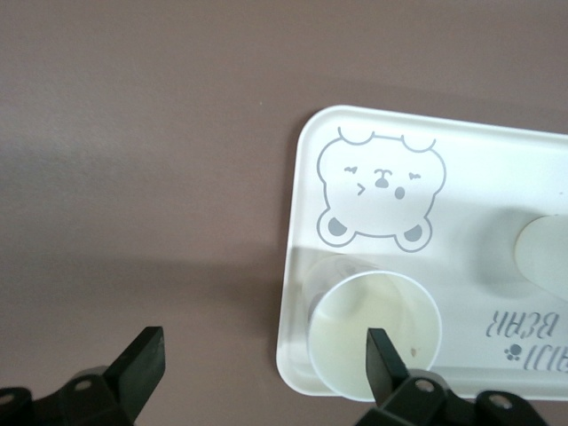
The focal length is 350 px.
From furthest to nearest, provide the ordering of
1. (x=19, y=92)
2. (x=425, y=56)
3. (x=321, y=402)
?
(x=321, y=402), (x=425, y=56), (x=19, y=92)

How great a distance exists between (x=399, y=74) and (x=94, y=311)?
288 millimetres

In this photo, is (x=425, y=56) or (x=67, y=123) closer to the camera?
(x=67, y=123)

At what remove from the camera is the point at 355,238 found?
26.6cm

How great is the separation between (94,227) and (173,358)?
11.5 cm

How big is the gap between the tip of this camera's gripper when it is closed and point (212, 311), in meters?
0.11

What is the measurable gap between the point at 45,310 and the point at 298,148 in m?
0.22

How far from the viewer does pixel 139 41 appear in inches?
9.30

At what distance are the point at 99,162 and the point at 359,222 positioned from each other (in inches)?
7.65

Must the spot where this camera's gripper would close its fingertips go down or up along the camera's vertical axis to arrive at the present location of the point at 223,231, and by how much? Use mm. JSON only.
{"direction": "up", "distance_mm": 52}

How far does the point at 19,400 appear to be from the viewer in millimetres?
99

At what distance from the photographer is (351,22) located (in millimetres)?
251

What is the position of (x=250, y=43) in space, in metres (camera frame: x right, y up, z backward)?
(-0.026, 0.124, -0.245)

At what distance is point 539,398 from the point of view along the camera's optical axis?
294mm

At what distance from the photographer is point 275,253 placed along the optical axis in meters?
0.26

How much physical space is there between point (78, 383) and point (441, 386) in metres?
0.11

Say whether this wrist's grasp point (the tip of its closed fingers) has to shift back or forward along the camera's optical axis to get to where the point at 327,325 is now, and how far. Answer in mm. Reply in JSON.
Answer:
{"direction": "forward", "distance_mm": 98}

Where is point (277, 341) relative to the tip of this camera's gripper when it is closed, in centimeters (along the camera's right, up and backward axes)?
(0.3, -3.6, -10.6)

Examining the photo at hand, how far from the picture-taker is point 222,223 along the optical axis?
25.6 centimetres

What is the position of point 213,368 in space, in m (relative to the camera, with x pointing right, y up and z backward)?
(-0.057, -0.118, -0.267)

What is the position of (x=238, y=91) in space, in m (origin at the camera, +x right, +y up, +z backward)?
(-0.035, 0.090, -0.247)

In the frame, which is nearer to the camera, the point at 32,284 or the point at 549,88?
the point at 32,284

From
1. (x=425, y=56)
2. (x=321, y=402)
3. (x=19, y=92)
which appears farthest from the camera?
(x=321, y=402)

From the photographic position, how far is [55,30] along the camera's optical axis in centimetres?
23.0

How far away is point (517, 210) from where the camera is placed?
0.28m

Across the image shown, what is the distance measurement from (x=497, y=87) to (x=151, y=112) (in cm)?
26.4
